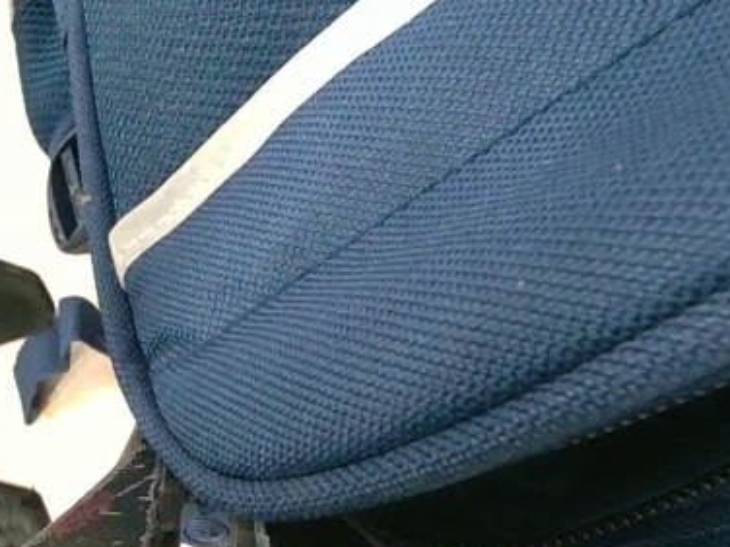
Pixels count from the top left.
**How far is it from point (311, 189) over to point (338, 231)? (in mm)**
8 mm

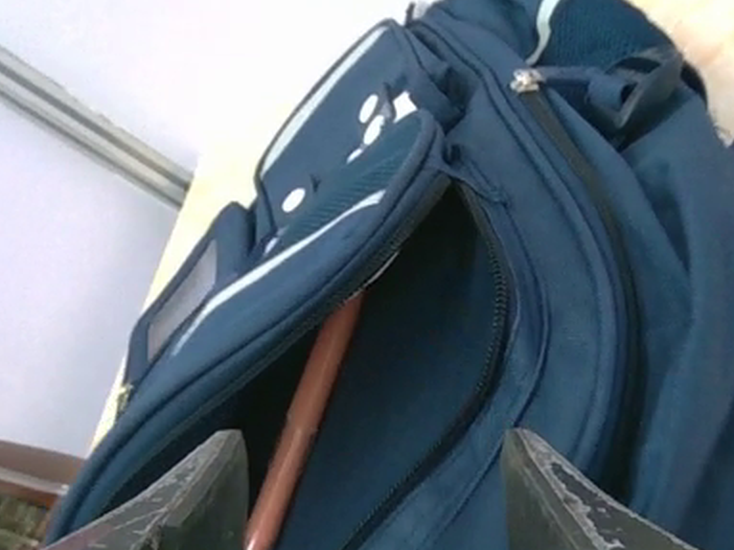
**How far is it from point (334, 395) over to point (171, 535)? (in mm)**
183 mm

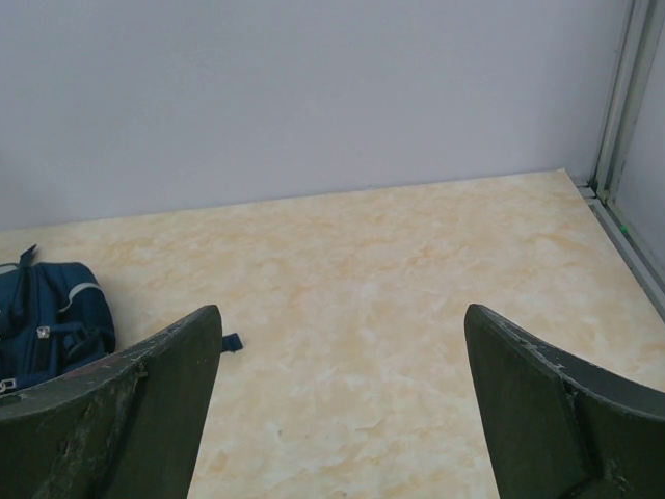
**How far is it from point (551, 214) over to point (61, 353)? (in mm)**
585 mm

